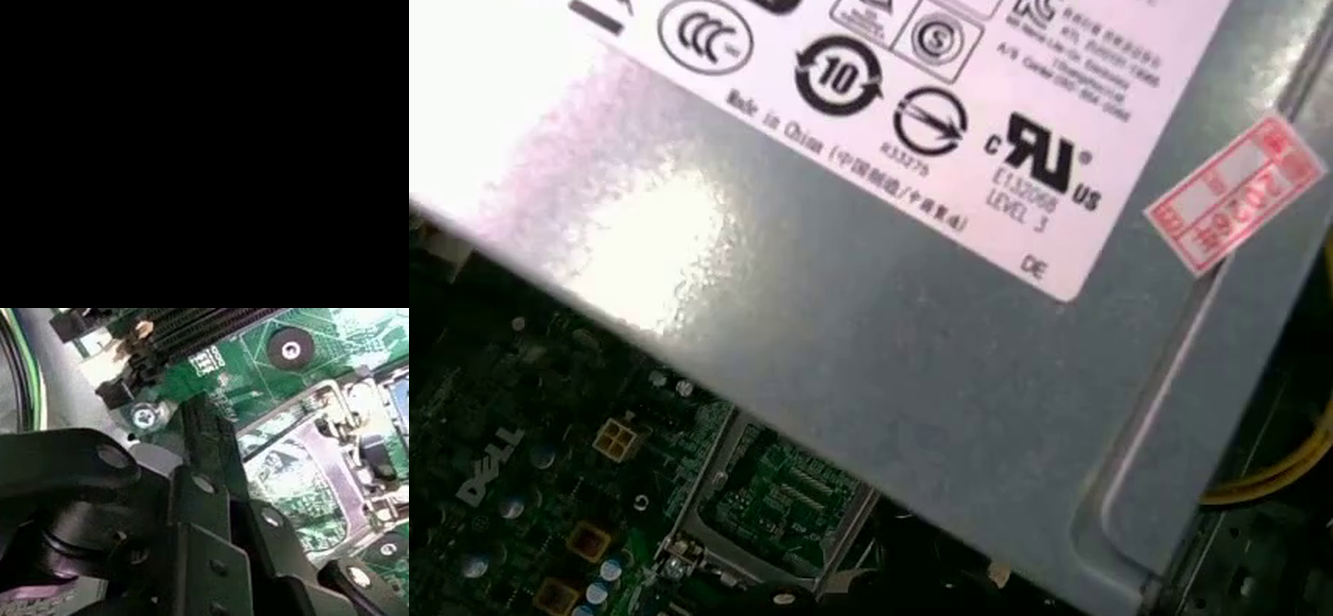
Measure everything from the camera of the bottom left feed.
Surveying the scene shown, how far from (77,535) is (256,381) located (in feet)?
0.262

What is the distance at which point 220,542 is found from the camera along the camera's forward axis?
102mm

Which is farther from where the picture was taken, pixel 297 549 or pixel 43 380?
pixel 43 380

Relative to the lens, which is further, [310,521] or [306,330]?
[310,521]

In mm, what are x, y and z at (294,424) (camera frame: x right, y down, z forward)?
(25, -10, 175)

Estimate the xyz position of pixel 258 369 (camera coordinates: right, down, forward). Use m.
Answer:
(0.014, -0.025, 0.168)

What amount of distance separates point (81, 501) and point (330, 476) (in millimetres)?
96

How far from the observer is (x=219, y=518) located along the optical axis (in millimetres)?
113

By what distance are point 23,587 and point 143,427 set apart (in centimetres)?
8.2

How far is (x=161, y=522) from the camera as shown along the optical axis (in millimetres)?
108

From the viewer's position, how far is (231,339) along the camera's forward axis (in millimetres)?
163

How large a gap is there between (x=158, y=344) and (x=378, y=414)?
0.063 meters

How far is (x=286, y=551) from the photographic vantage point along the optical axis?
0.119m

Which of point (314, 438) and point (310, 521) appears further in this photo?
point (310, 521)

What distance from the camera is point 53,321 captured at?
0.142 metres

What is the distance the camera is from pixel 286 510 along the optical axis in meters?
0.193

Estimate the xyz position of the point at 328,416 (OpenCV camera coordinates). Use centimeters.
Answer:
(3.3, -1.2, 17.1)

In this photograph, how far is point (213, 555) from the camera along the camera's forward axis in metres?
0.096

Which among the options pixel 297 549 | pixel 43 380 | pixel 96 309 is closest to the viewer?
pixel 297 549

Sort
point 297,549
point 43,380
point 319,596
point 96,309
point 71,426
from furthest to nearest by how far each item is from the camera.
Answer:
point 71,426 > point 43,380 > point 96,309 > point 297,549 > point 319,596

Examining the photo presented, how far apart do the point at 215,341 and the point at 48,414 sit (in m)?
0.059

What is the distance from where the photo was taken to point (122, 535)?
4.34 inches

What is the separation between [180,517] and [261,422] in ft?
0.250
